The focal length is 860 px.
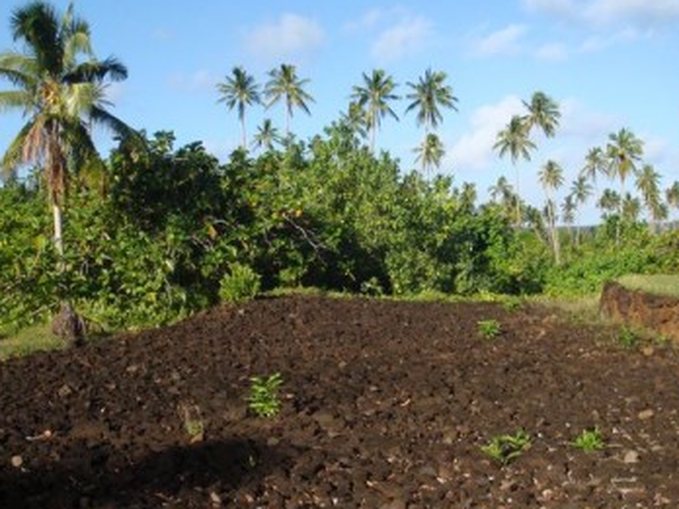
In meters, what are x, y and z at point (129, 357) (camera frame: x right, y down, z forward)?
(-2.07, 1.02, 8.38)

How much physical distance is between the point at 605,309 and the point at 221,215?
6.73 metres

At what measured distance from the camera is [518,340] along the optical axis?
33.2 feet

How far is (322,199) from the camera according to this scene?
18094mm

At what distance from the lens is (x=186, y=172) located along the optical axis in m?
14.9

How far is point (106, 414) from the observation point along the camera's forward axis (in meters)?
6.16

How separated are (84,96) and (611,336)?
872 cm

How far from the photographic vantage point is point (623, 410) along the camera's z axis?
6.70 m

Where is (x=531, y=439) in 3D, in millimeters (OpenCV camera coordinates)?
(1321, 1275, 5848)

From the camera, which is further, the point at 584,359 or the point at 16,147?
the point at 16,147

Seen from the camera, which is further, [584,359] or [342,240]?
[342,240]

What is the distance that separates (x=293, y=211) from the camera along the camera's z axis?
625 inches

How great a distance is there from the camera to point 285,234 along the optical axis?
16253mm

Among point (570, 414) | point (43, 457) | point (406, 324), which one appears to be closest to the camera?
point (43, 457)

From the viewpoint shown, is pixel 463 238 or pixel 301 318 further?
pixel 463 238

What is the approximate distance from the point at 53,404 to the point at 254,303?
20.3ft

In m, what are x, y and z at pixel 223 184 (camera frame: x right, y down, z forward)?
(-2.09, -1.25, 15.46)

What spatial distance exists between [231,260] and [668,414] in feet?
30.1

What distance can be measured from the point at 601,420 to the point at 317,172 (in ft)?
42.0

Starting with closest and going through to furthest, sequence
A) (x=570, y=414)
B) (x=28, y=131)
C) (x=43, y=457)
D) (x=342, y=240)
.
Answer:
(x=43, y=457)
(x=570, y=414)
(x=28, y=131)
(x=342, y=240)

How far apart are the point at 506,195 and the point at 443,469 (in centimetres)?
6929

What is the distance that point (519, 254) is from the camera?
22.0m

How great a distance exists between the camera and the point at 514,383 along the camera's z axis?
7.59 metres
